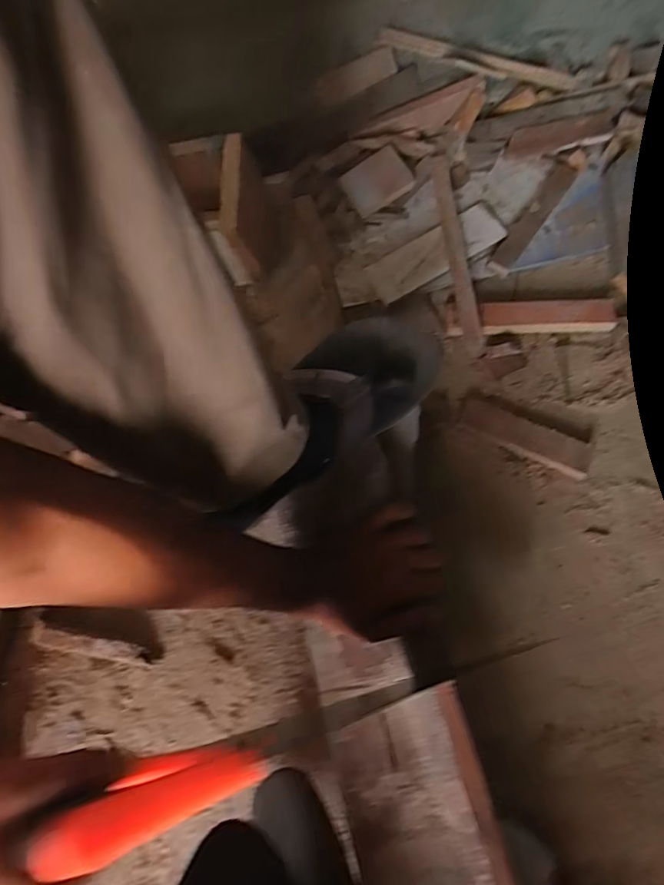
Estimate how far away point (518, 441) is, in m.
0.59
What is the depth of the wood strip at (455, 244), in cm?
65.9
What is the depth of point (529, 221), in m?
0.66
